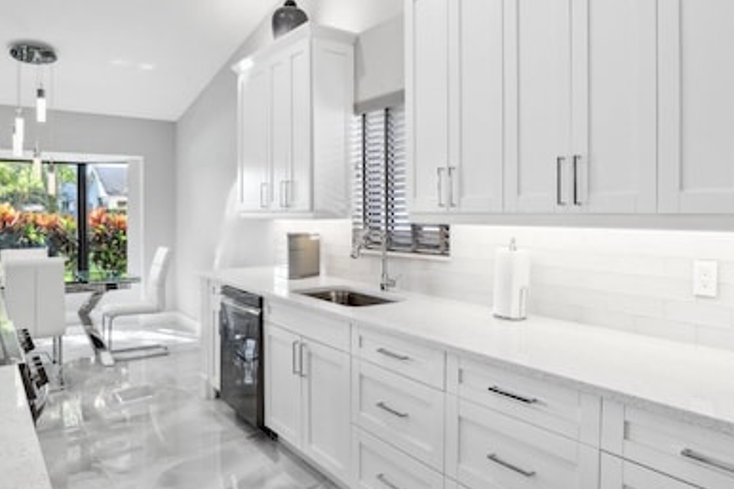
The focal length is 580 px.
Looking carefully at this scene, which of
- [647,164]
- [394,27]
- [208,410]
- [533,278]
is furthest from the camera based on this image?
[208,410]

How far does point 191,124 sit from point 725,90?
19.5ft

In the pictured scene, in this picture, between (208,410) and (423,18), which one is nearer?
(423,18)

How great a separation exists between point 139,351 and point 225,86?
2650 millimetres

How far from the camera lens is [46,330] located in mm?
4500

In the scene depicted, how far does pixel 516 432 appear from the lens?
6.13 feet

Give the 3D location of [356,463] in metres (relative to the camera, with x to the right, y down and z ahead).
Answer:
(-0.04, 0.97, 2.68)

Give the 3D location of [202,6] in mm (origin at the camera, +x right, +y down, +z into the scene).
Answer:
(-1341, -1957, 4721)

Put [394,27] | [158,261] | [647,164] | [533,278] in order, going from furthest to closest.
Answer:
[158,261]
[394,27]
[533,278]
[647,164]

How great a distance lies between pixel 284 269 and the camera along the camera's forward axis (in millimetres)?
4543

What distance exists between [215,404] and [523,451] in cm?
281

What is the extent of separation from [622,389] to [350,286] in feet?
7.20

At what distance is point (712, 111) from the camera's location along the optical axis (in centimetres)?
160

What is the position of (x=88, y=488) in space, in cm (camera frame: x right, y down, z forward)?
(-135, 118, 298)

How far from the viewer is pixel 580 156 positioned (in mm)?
1967

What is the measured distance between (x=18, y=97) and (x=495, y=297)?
564 cm

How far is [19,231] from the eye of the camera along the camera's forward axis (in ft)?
22.9

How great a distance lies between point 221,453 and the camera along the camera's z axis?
132 inches

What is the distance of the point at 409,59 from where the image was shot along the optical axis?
269 cm

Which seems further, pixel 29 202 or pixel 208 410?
pixel 29 202

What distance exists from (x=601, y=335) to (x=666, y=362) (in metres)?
0.37

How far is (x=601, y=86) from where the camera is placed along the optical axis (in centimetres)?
188

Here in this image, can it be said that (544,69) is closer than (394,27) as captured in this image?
Yes
